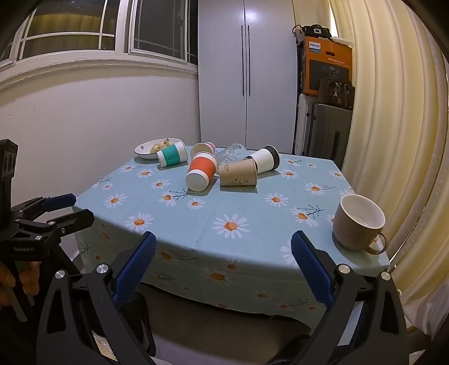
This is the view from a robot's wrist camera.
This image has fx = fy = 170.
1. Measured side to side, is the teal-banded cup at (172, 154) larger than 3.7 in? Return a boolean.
False
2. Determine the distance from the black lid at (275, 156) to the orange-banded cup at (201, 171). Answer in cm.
21.9
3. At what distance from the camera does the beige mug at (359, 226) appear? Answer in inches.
7.8
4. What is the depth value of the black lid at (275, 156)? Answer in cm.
47.2
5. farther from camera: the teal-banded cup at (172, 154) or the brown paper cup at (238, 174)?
teal-banded cup
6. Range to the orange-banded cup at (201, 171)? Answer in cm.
39.7
